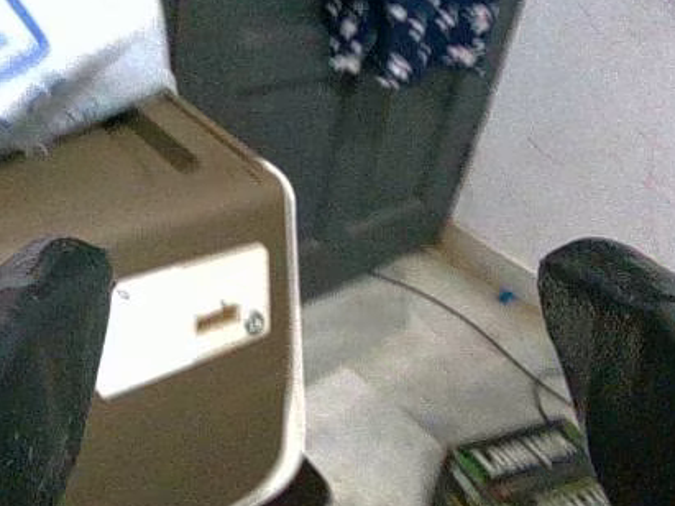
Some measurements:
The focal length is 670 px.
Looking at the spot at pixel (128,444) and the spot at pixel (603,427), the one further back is the spot at pixel (128,444).
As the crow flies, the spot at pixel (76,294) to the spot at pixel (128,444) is 26.2 centimetres.
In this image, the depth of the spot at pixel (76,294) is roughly 8.2 centimetres.
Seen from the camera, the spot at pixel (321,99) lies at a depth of 104.3 centimetres.
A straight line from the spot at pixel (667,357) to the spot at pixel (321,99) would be 100.3 centimetres long.
